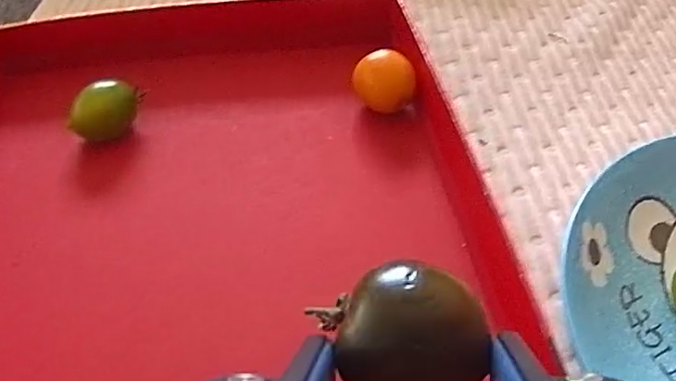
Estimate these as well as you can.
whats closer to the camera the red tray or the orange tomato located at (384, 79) the red tray
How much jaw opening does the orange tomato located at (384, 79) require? ~1.2 in
